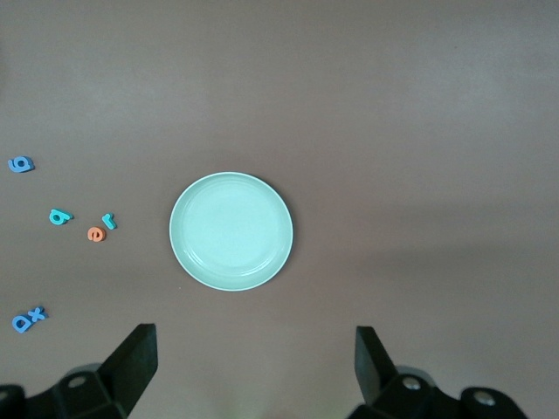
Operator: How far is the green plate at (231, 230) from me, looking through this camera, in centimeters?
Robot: The distance between the lens and the green plate at (231, 230) is 56.3 cm.
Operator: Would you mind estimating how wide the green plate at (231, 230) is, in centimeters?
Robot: The width across the green plate at (231, 230) works out to 19.9 cm.
